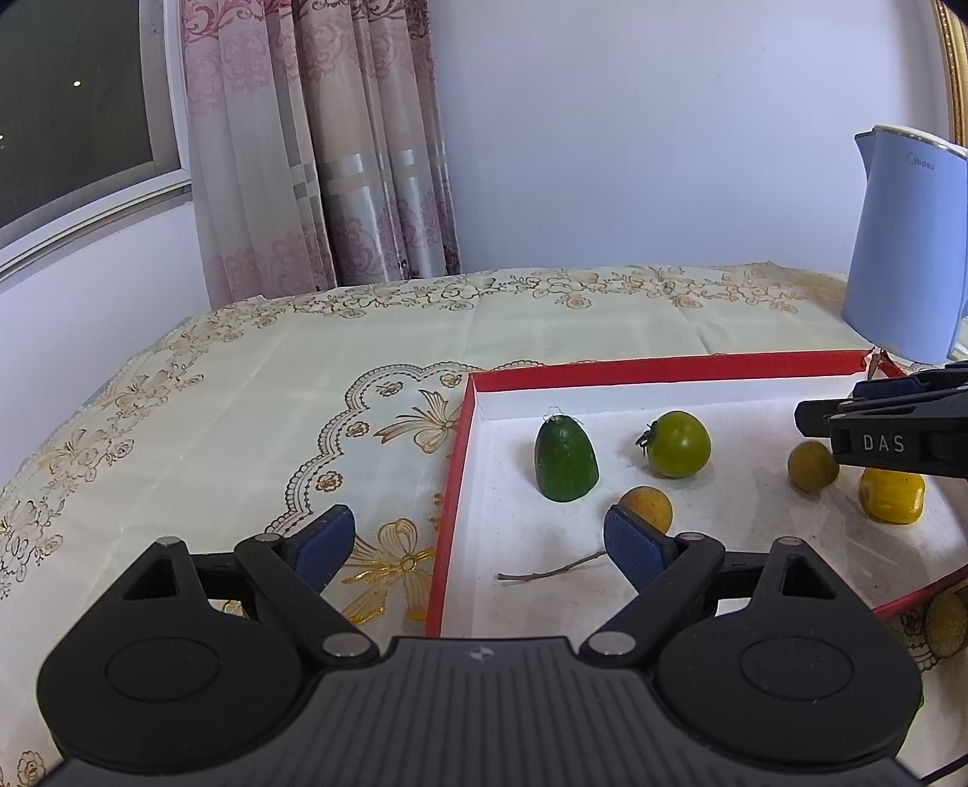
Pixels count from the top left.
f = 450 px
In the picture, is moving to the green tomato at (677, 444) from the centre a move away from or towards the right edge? towards
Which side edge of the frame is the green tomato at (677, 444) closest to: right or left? right
